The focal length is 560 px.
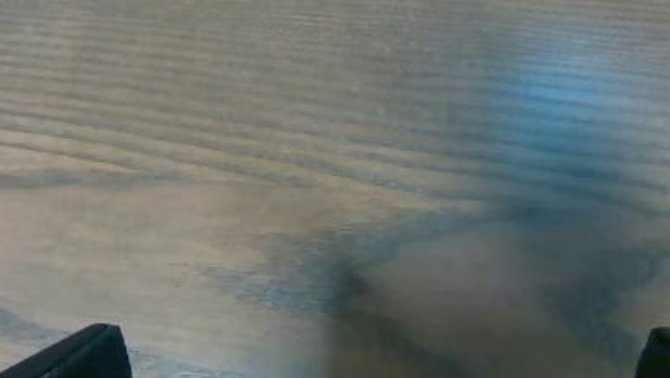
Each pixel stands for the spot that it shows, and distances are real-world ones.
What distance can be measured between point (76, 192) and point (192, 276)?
0.204ft

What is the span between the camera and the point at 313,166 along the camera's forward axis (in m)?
0.217

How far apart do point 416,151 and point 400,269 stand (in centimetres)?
4.6

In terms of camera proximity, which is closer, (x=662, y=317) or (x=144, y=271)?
(x=662, y=317)

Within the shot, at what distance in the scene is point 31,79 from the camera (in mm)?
252

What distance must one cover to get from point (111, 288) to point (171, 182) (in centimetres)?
4.4

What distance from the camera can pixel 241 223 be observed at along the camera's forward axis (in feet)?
0.698

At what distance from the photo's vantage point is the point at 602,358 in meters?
0.177

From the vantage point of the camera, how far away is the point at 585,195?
19.7 cm

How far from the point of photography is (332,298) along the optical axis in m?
0.198

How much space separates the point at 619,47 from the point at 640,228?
78 mm

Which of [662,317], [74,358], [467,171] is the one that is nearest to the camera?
[74,358]

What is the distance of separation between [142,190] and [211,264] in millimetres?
43

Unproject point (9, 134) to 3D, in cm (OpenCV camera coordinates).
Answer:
(-13.7, -2.3, 24.2)

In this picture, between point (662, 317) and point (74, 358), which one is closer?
point (74, 358)

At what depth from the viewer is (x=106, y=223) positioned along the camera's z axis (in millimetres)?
221

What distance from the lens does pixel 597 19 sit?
224mm

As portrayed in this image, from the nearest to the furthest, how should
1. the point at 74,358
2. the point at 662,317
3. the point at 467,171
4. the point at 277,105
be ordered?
the point at 74,358, the point at 662,317, the point at 467,171, the point at 277,105

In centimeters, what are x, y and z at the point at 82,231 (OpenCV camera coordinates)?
(-9.6, 1.6, 22.1)

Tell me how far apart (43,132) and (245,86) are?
3.41 inches

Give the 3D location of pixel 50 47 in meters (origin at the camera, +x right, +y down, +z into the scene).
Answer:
(-0.129, -0.065, 0.258)

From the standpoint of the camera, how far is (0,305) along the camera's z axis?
0.214m

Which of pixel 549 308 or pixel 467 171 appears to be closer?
pixel 549 308
